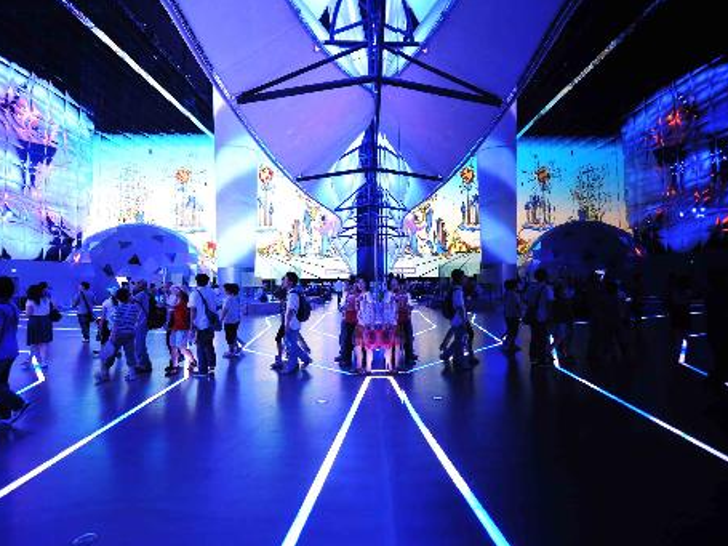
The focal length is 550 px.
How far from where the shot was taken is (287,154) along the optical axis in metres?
17.8

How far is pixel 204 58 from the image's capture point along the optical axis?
9.07 m

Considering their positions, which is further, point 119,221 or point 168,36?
point 119,221

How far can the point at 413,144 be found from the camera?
63.6ft

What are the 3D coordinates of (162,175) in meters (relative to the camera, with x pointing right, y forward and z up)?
(-14.00, 39.32, 6.83)

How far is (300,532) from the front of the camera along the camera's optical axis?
9.57 feet

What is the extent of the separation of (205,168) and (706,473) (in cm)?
4053

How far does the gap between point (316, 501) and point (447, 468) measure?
40.7 inches

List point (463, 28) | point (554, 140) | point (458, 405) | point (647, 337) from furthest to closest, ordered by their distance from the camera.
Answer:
1. point (554, 140)
2. point (647, 337)
3. point (463, 28)
4. point (458, 405)

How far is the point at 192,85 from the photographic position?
31829 millimetres

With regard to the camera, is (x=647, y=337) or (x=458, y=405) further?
(x=647, y=337)

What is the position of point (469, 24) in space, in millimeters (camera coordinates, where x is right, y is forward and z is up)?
(1884, 9676, 4408)

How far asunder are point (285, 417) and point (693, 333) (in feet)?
35.6

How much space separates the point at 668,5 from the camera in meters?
21.8

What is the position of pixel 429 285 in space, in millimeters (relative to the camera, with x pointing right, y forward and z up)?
(4623, 38447, -884)

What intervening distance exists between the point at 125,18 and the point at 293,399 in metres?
23.4

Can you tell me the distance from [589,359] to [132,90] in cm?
3212

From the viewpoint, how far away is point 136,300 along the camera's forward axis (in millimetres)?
8006

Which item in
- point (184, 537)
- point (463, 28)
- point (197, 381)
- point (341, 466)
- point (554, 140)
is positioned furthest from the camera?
point (554, 140)

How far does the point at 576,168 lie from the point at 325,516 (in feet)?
108

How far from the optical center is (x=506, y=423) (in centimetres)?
506

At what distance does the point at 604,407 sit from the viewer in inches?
219

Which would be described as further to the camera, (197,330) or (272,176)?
(272,176)
